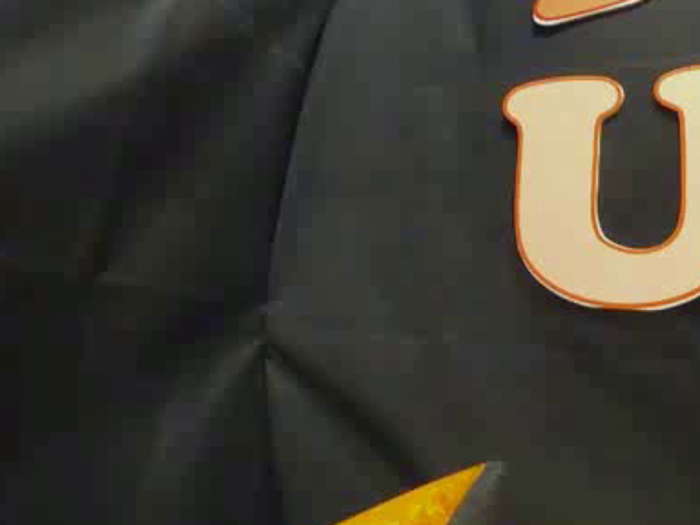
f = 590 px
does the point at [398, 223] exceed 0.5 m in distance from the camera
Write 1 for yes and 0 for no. 1
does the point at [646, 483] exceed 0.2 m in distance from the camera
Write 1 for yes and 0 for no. 1
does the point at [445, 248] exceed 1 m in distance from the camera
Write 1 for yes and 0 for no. 0
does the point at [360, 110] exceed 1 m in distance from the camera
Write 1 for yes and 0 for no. 0
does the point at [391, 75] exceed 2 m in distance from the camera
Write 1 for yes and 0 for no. 0
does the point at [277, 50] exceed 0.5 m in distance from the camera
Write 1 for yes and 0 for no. 1
